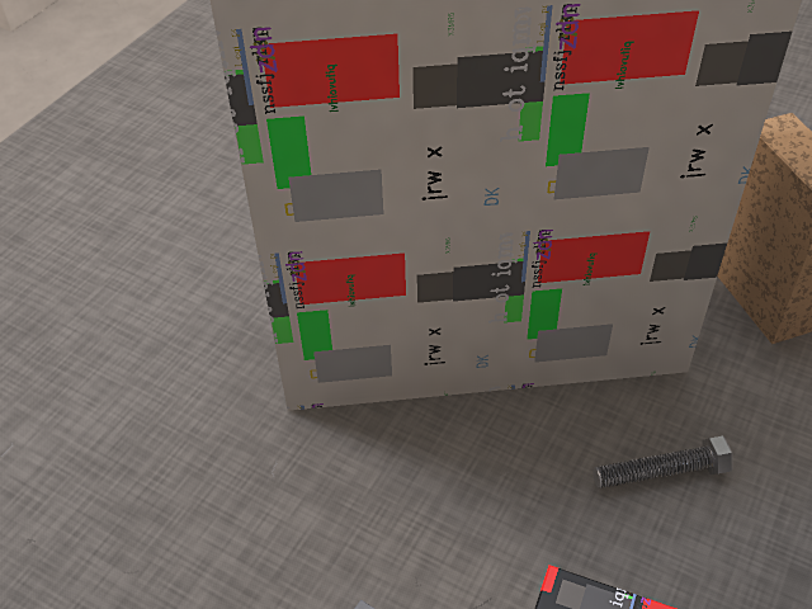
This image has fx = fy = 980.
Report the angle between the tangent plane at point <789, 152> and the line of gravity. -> ~89°
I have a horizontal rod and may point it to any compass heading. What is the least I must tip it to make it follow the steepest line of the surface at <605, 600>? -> ~0°
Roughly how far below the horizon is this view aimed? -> ~48°
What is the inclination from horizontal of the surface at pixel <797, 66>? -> ~0°
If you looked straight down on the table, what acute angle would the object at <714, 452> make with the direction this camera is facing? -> ~80°
